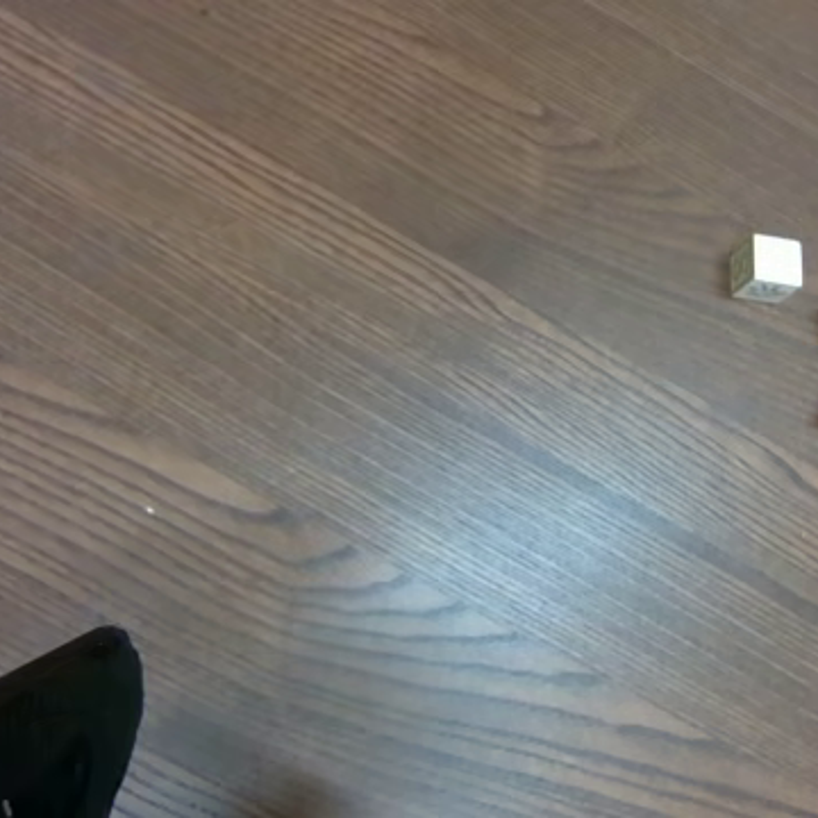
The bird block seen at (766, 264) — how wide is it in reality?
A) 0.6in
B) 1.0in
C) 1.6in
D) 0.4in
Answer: C
